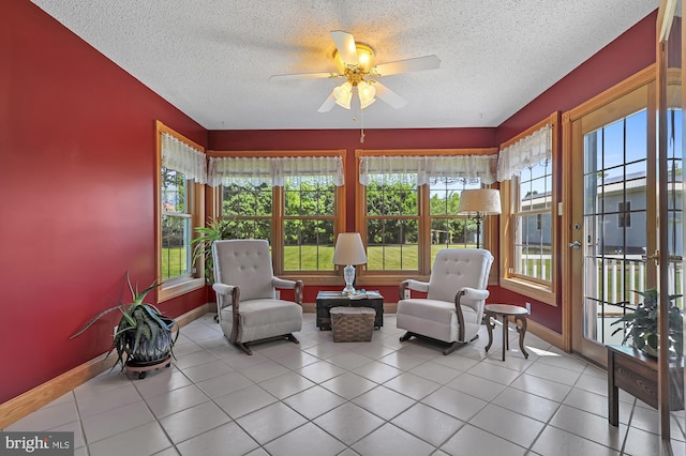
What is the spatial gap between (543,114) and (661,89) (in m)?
2.00

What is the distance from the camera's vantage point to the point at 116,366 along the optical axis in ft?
8.39

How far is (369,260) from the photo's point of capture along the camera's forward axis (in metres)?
4.34

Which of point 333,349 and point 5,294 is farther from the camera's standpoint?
point 333,349

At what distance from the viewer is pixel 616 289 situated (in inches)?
95.0

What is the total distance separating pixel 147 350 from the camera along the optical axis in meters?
2.35

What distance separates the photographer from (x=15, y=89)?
1.85m

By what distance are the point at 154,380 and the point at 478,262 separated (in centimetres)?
296

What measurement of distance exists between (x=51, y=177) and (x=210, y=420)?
1.89m

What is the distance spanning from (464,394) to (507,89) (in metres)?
2.84

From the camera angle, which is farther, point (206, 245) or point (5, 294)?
point (206, 245)

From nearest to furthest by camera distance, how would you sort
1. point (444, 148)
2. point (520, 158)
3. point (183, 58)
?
point (183, 58) < point (520, 158) < point (444, 148)

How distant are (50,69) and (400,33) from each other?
2.39 meters

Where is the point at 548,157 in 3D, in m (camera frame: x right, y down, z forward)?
(2.04, -0.70, 3.08)

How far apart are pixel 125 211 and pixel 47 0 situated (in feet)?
5.00

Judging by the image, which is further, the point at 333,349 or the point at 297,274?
the point at 297,274

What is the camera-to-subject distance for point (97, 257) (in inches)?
95.9

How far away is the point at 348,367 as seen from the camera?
250cm

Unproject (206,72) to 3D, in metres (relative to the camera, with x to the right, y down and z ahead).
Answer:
(-1.22, -1.40, 2.78)

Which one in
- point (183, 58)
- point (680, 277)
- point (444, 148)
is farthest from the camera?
point (444, 148)

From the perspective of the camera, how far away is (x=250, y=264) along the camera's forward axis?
3.42 metres

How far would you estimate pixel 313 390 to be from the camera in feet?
7.02

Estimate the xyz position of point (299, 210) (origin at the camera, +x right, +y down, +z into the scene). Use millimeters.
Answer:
(-618, -252, 4410)
